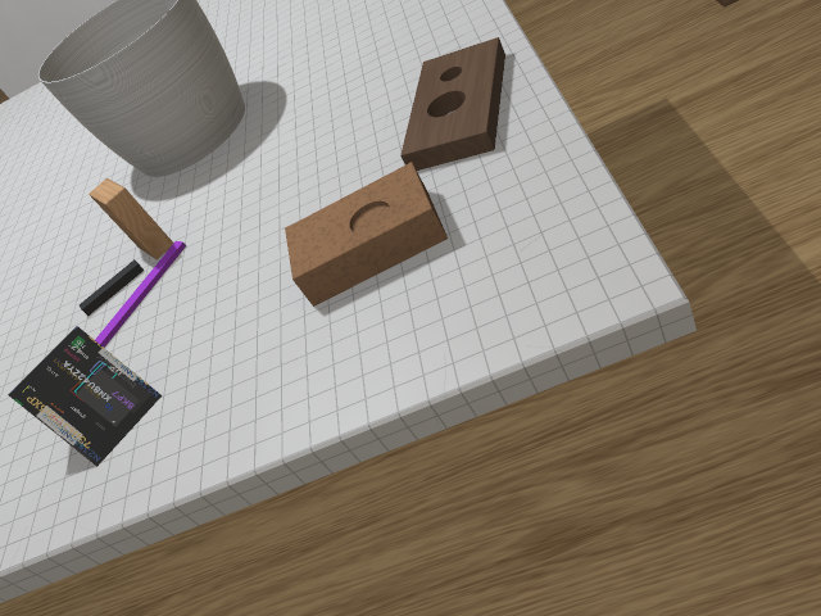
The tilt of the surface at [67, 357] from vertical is 39 degrees.
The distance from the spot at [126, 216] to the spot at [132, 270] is 0.052 meters.
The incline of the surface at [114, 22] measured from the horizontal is 89 degrees.
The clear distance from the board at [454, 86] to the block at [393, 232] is 0.030 meters.
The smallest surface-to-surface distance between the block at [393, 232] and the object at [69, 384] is 0.131 meters.
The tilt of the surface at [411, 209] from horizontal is 1 degree.
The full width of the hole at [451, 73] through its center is 0.021 meters.
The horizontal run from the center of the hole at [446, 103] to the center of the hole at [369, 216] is 0.145 meters.
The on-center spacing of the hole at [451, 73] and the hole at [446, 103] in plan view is 0.045 meters.
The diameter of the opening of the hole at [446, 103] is 0.034 meters.
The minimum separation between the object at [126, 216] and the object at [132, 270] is 0.013 meters.
